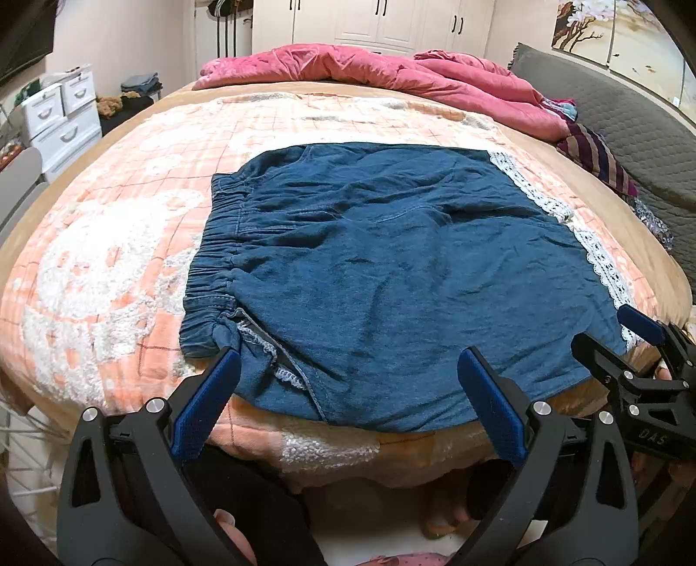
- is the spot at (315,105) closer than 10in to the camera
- no
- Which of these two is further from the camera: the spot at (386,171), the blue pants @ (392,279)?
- the spot at (386,171)
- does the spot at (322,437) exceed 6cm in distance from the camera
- yes
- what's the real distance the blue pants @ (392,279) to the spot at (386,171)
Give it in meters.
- 0.191m
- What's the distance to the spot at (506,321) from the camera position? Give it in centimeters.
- 18.6cm
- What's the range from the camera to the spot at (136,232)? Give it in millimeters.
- 209mm
